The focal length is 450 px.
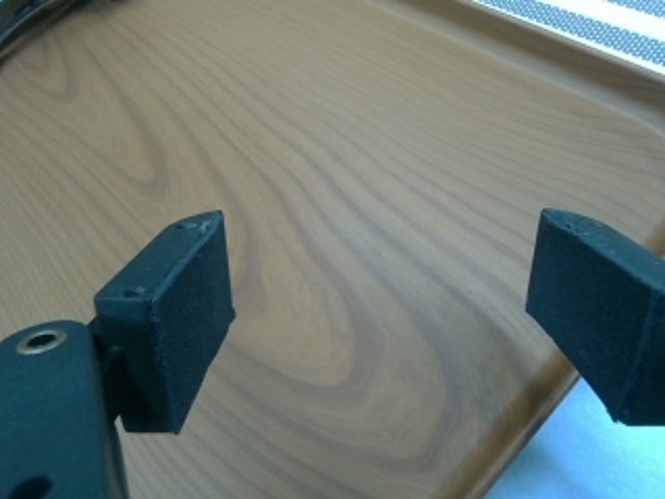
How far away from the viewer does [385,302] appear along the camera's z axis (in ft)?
0.485

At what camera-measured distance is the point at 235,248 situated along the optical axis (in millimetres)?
173

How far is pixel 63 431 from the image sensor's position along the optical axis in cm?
5.4

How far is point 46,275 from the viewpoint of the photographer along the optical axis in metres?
0.194

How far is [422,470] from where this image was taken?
12.4 centimetres

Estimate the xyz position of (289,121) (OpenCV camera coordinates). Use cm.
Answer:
(-1.8, -5.5, 19.5)

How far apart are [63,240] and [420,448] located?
0.561 feet

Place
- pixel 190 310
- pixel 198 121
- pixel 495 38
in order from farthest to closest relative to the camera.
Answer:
pixel 198 121
pixel 495 38
pixel 190 310

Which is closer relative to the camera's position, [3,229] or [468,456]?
[468,456]

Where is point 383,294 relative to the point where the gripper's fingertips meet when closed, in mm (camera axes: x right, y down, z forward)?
(4, 8, 37)

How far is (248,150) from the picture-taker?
194mm

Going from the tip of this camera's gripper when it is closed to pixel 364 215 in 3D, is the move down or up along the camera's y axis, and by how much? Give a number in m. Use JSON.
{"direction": "up", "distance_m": 0.019}

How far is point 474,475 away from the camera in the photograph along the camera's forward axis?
0.117 m

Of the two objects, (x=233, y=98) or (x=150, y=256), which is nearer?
(x=150, y=256)

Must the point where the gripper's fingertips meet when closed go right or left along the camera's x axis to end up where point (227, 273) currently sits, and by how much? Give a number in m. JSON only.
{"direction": "left", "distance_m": 0.037}

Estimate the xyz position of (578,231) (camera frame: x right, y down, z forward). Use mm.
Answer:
(49, -4, 87)

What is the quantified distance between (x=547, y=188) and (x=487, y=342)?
57mm

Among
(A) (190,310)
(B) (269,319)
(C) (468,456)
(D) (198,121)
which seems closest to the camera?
(A) (190,310)

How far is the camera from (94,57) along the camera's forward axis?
10.12 inches

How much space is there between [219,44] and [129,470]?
0.196 metres

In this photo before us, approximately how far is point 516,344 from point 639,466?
0.042 meters

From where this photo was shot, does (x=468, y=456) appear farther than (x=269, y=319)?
No

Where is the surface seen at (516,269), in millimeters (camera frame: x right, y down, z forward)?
(58, 6, 141)

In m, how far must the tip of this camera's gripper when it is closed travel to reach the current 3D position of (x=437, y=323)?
0.038

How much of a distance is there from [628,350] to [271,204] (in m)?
0.132

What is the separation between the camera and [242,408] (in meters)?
0.145

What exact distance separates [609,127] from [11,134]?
0.930 ft
